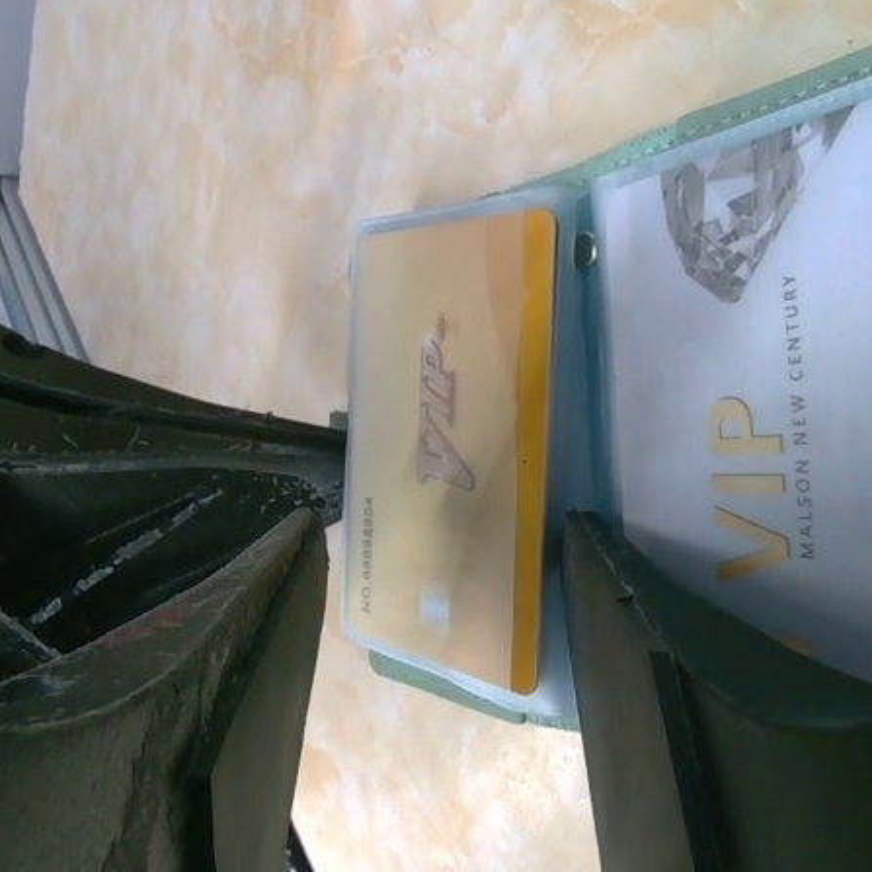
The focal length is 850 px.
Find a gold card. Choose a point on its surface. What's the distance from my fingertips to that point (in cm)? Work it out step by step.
Where the fingertips would meet: at (446, 526), depth ≈ 14.9 cm
Gold card: at (453, 277), depth ≈ 16.0 cm
Forward = object depth - fingertip depth = 16.0 - 14.9 = 1.1 cm
Right of the fingertips ≈ 0.1 cm
Down from the fingertips ≈ -4.5 cm
Distance = √(forward² + right² + down²) = √(1.1² + 0.1² + (-4.5)²) = 4.6 cm
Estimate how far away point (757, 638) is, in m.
0.089
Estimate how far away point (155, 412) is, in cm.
17.9
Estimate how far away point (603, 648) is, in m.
0.107
